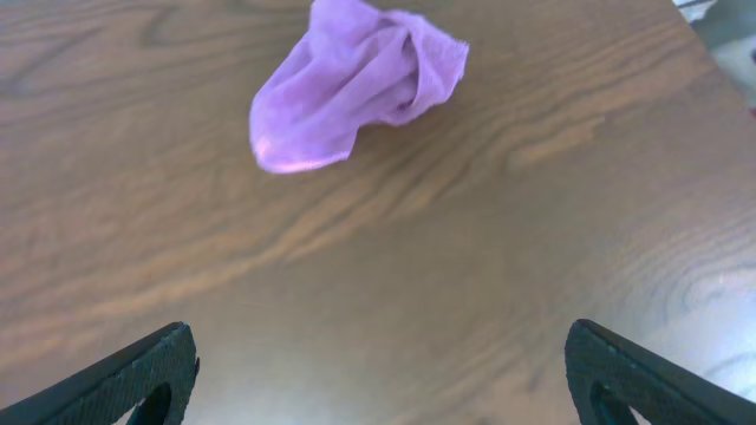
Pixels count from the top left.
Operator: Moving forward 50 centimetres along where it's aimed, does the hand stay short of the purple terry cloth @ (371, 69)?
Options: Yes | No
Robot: No
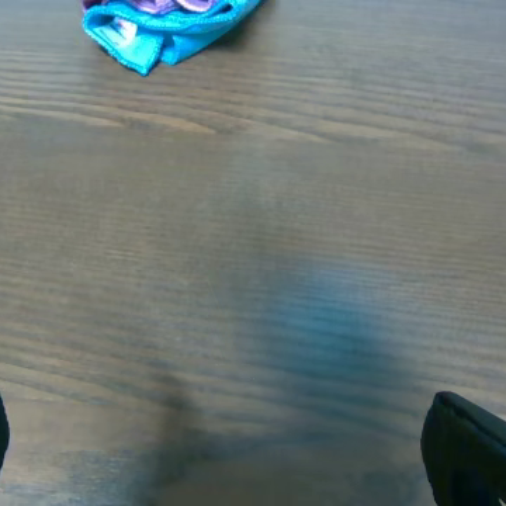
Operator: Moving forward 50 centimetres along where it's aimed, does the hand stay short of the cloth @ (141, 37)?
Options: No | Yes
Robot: No
